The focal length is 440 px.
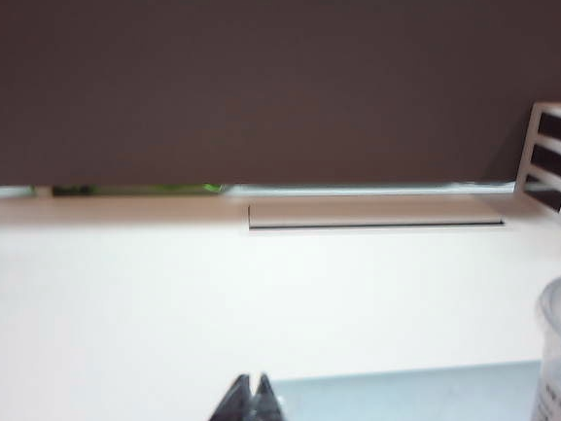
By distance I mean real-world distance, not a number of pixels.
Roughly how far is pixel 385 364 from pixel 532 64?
55.2 centimetres

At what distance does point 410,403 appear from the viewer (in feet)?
0.97

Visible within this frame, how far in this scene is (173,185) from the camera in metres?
0.71

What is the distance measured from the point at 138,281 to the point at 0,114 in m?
0.37

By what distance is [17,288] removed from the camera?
463 millimetres

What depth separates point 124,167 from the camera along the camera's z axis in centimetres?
69.8

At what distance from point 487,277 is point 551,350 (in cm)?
32.3

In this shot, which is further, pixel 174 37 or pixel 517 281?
pixel 174 37

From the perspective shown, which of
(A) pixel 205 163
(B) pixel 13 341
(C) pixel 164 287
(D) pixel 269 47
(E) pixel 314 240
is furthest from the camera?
(A) pixel 205 163

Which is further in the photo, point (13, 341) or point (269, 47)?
point (269, 47)

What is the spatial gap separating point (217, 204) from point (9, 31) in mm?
360

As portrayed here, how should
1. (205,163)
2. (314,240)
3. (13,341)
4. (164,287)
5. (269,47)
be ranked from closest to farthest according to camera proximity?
(13,341) → (164,287) → (314,240) → (269,47) → (205,163)

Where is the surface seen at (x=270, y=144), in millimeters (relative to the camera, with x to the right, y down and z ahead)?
(-15, -104, 696)

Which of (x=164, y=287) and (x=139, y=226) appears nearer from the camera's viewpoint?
(x=164, y=287)

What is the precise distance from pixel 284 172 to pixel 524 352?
1.443 ft

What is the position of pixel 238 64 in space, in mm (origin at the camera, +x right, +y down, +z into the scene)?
(-60, -210, 641)

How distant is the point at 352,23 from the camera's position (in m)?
0.63

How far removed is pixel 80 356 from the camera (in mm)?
369

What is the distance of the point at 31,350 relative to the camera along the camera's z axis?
0.37 meters

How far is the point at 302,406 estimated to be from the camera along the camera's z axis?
0.29m

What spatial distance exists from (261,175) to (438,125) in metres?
0.29

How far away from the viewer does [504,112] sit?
697 mm

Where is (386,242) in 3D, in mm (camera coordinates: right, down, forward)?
(139, 42, 573)
